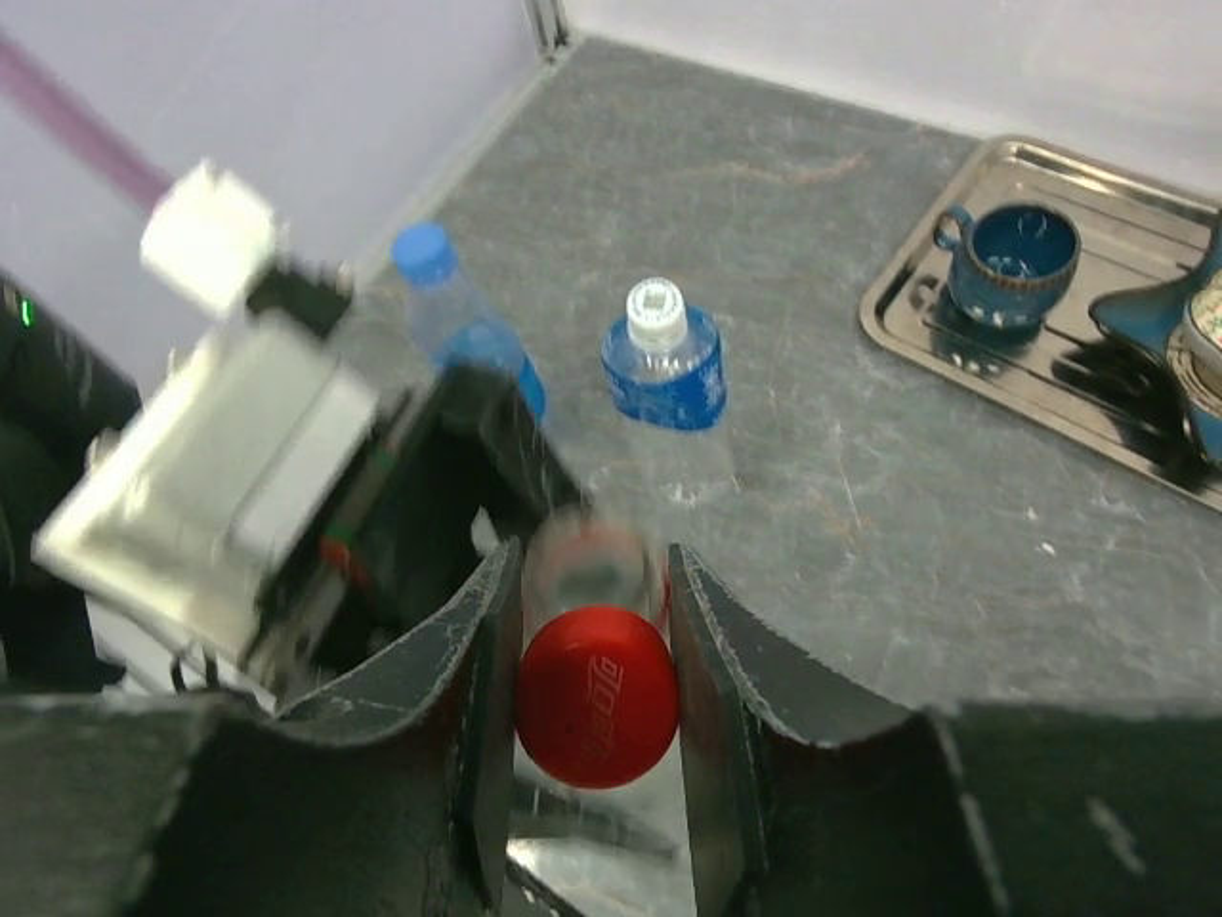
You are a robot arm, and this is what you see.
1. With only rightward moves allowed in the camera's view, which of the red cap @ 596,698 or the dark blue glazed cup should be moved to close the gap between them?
the red cap
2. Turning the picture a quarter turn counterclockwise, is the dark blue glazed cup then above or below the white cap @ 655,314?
above
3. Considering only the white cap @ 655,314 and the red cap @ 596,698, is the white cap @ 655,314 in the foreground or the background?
the background
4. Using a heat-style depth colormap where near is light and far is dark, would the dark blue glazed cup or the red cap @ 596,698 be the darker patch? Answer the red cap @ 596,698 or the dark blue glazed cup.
the dark blue glazed cup
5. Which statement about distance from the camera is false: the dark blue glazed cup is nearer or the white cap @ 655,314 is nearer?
the dark blue glazed cup is nearer
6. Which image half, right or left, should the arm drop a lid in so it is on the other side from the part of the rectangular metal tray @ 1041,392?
left
